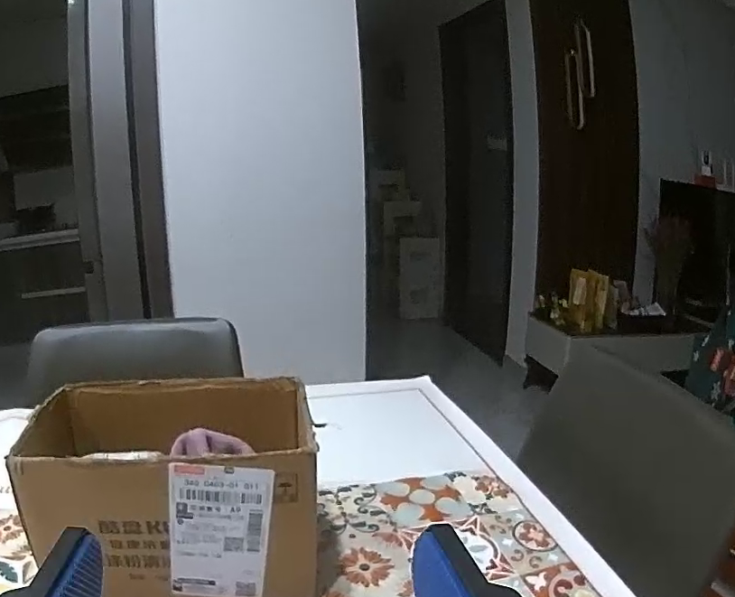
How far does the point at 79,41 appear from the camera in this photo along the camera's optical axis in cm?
155.0

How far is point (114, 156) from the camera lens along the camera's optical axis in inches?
61.52

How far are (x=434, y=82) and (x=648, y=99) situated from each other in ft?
4.85

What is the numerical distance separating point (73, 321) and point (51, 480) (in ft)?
10.89

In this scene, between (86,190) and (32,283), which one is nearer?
(86,190)

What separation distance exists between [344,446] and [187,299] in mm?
1045

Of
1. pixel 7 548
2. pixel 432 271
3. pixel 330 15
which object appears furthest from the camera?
pixel 432 271

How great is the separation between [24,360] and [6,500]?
299.1cm

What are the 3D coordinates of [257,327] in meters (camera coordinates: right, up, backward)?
(-0.330, -0.086, -1.656)

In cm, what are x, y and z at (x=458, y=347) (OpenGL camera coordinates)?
(57.2, -29.3, -346.4)

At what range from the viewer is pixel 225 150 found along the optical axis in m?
1.52

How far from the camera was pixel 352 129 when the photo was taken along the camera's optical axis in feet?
5.26

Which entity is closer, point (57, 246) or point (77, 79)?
point (77, 79)

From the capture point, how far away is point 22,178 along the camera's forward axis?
3.21 metres

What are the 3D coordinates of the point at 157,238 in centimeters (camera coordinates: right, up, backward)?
(-59.9, 18.5, -153.1)

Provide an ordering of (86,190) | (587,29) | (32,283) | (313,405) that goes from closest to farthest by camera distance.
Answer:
1. (313,405)
2. (86,190)
3. (587,29)
4. (32,283)

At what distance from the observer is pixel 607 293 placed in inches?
97.51

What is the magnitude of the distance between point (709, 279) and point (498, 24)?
1802mm

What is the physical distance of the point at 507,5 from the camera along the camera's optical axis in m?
2.64

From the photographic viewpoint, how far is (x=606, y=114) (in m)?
2.61

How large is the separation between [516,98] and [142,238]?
6.875 ft

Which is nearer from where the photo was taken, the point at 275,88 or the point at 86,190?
the point at 275,88

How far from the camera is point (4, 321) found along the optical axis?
3089 millimetres
